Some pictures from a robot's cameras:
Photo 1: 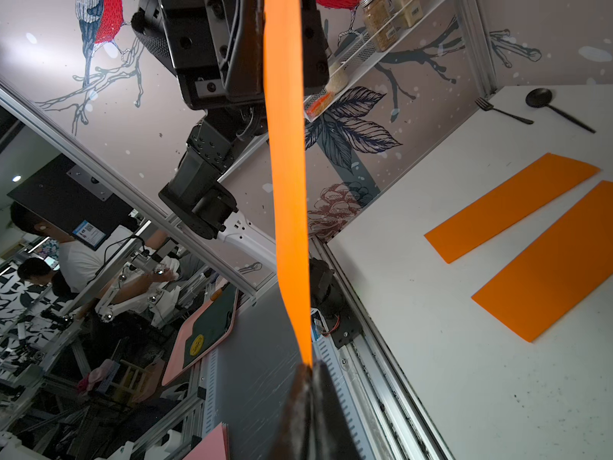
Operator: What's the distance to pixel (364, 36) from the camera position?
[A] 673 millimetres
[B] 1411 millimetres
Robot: [A] 673 millimetres
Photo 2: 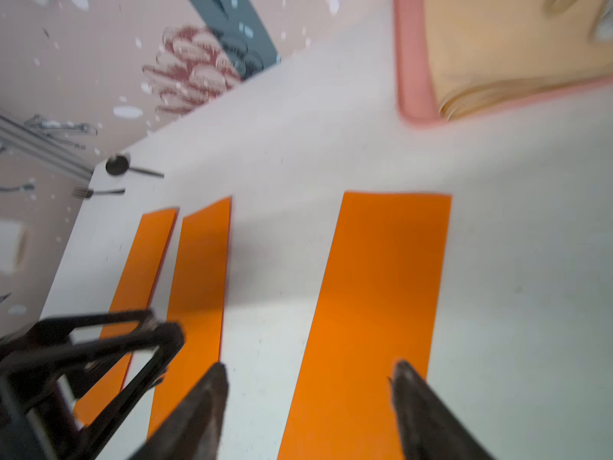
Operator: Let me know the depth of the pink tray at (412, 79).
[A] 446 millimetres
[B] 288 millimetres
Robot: [B] 288 millimetres
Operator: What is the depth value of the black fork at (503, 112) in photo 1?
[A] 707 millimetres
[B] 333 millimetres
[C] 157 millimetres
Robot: [A] 707 millimetres
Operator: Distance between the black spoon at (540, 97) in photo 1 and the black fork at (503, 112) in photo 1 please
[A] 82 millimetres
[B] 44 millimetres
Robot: [A] 82 millimetres
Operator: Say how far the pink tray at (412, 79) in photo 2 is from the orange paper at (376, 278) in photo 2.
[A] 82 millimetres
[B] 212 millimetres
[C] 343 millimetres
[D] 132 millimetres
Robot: [B] 212 millimetres
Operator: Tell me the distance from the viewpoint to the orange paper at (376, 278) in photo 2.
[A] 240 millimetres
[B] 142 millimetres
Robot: [A] 240 millimetres
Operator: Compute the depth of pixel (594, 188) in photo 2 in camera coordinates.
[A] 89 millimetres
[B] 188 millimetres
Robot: [B] 188 millimetres
